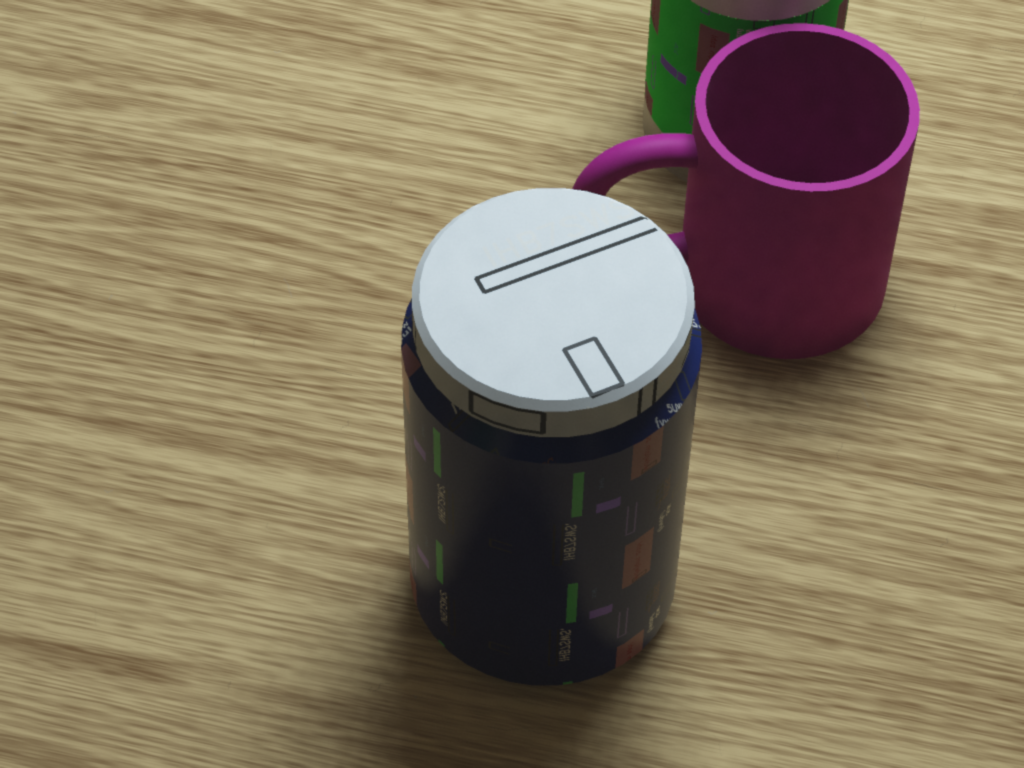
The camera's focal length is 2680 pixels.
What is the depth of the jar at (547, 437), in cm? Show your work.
Actual size ≈ 7.4 cm
Endpoints: (405, 437), (691, 437)
Apparent size = 691 − 405 = 286 px
Depth = focal length × actual size / apparent size = 2680 × 7.4 / 286 = 69.3 cm
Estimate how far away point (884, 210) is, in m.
0.787
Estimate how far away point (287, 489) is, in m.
0.800
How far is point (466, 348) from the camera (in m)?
0.661
